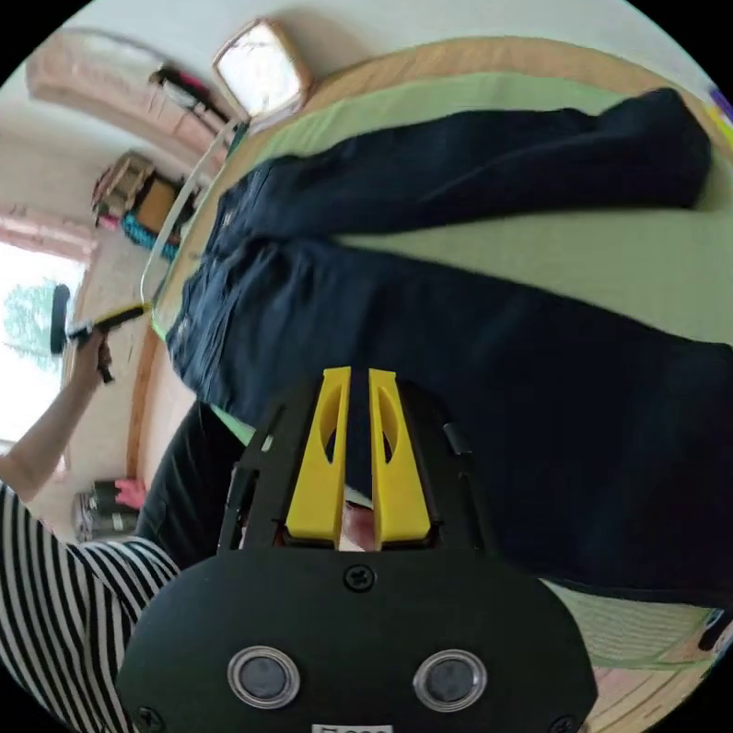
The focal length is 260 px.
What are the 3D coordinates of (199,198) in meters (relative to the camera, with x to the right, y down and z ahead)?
(-1.105, -1.146, 1.318)

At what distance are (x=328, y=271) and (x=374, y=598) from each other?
26.3 centimetres

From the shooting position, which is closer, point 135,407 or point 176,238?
point 176,238

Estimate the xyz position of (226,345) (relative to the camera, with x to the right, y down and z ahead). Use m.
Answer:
(-0.191, -0.030, 0.323)

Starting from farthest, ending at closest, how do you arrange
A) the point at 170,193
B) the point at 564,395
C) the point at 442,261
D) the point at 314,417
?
the point at 170,193
the point at 442,261
the point at 564,395
the point at 314,417

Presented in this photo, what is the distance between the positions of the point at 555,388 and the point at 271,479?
0.17m

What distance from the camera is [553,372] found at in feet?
0.47

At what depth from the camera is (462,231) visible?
19.7 centimetres

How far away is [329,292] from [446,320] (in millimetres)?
120

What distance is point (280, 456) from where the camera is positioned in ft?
0.24

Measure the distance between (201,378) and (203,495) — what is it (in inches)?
6.84

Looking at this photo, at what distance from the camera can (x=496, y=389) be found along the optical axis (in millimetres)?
160

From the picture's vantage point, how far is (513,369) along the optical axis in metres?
0.16

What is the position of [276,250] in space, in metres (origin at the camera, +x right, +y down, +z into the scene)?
(-0.116, -0.153, 0.308)

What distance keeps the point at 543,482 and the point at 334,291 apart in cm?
23.2

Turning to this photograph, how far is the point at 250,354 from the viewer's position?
29.0cm

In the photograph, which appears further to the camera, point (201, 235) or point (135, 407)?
point (135, 407)

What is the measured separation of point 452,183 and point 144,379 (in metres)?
2.92

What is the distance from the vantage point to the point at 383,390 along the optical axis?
0.10 metres

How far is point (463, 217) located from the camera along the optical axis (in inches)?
7.80

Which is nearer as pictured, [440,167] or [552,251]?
[552,251]

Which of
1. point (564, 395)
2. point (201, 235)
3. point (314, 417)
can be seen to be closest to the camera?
point (314, 417)

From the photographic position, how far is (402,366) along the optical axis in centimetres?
19.6
